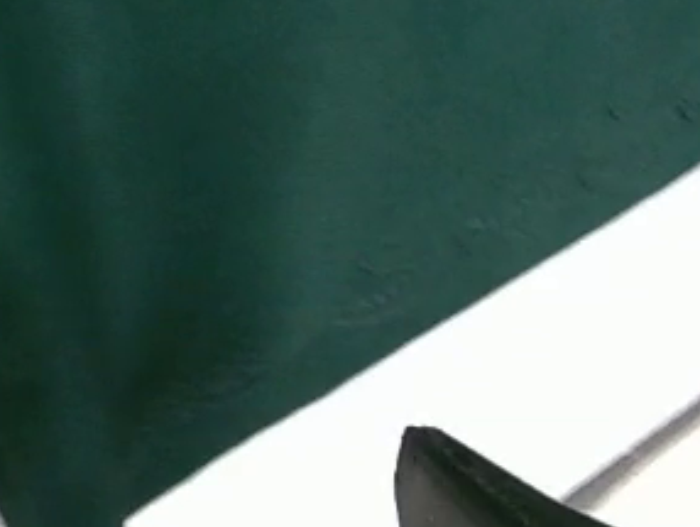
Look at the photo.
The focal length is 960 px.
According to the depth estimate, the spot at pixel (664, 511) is 45.6 centimeters from the camera.
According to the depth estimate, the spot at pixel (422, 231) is 21.1 centimeters from the camera.
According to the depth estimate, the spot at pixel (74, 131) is 13.6 centimeters from the camera.
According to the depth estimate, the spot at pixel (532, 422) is 31.4 centimeters from the camera.
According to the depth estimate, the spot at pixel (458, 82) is 19.5 centimeters from the camera.
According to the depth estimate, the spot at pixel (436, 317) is 22.6 centimeters from the camera.
